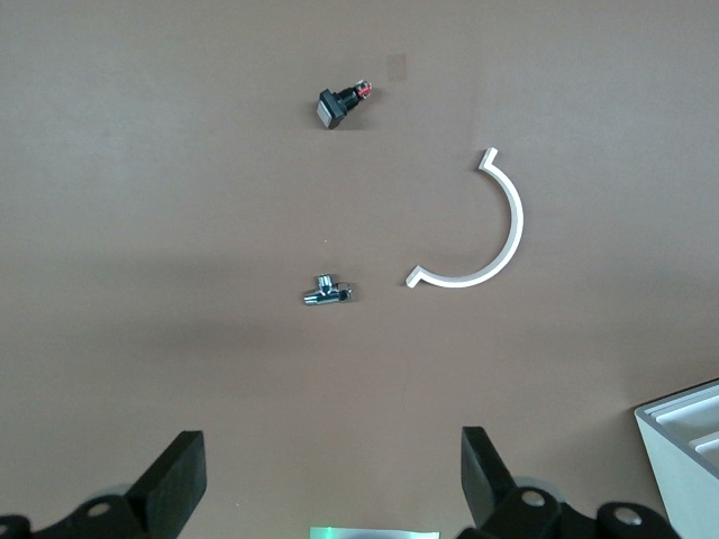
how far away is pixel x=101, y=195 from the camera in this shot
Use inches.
21.4
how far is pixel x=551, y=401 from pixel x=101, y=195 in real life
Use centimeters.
64.8
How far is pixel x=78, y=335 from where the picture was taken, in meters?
0.580
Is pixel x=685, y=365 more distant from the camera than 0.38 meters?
Yes.
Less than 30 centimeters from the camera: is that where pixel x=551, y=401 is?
No.
